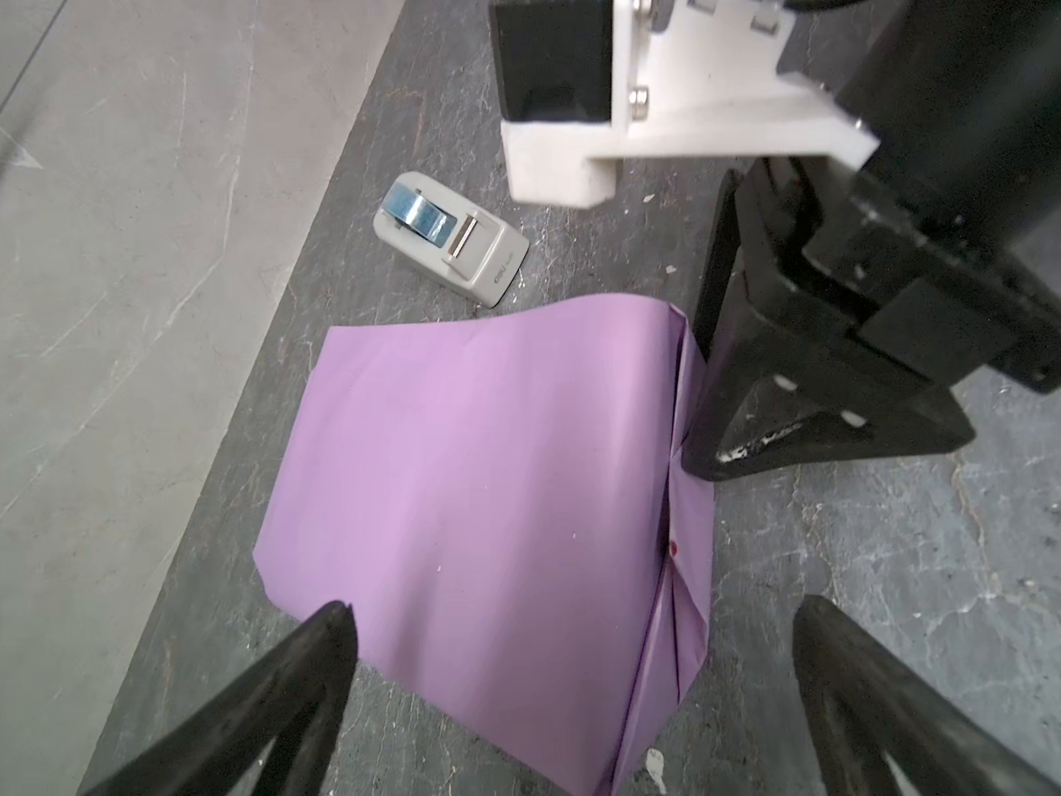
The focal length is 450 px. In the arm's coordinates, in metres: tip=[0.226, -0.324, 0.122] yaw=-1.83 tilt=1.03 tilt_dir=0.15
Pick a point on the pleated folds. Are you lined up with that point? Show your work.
Pleated folds: pixel (686, 585)
Where the gripper would land if it went straight down: (667, 623)
Offset right in the picture ≈ 0.003 m
Offset up in the picture ≈ 0.010 m
Picture right, in the arm's axes = (cos(yaw), sin(yaw)) = (cos(-1.83), sin(-1.83)) = (-0.256, -0.967)
Picture up, in the arm's axes = (-sin(yaw), cos(yaw)) = (0.967, -0.256)
Move = offset right · picture right + offset up · picture up = 0.003 · (-0.256, -0.967) + 0.010 · (0.967, -0.256) = (0.009, -0.005) m
New position = tip + move = (0.226, -0.324) + (0.009, -0.005) = (0.235, -0.329) m
Distance to move = √(0.009² + (-0.005)²) = 0.010 m
Lined up (within 0.02 m)? 0.010 < 0.02, so yes
